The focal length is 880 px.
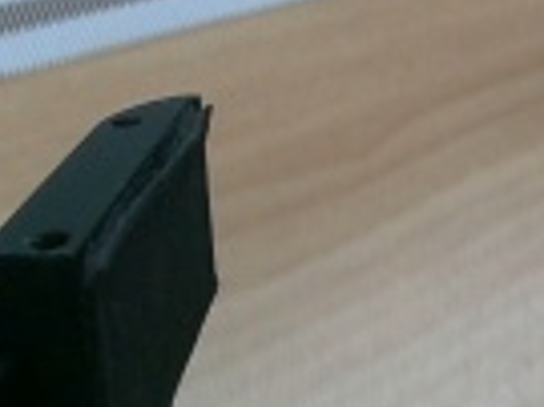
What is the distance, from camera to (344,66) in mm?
233

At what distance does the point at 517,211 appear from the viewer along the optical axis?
206 mm

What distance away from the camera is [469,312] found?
0.625 feet

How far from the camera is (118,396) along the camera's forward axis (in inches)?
3.21

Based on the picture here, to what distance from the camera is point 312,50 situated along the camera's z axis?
0.777 feet

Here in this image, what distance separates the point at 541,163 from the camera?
0.215m

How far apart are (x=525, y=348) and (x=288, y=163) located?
7.2 centimetres

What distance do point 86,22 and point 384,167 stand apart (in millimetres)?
89

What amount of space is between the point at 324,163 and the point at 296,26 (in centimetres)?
4.8

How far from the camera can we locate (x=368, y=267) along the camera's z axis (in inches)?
7.77

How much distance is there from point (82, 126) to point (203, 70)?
34 mm

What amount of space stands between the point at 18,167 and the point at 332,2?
9.6 cm

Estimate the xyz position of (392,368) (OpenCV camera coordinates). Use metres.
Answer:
(0.026, 0.035, 0.183)

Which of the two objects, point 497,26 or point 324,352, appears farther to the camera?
point 497,26

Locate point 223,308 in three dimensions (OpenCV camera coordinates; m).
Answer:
(-0.010, 0.022, 0.192)

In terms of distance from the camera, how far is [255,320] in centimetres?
19.0

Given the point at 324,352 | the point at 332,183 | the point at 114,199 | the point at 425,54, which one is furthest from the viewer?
the point at 425,54

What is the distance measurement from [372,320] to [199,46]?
91 mm

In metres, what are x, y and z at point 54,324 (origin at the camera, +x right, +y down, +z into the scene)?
(-0.018, 0.010, 0.077)

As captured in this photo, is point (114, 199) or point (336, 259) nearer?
point (114, 199)

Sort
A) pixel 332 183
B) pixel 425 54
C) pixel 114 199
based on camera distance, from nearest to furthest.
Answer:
pixel 114 199, pixel 332 183, pixel 425 54

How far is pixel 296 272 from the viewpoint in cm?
19.7
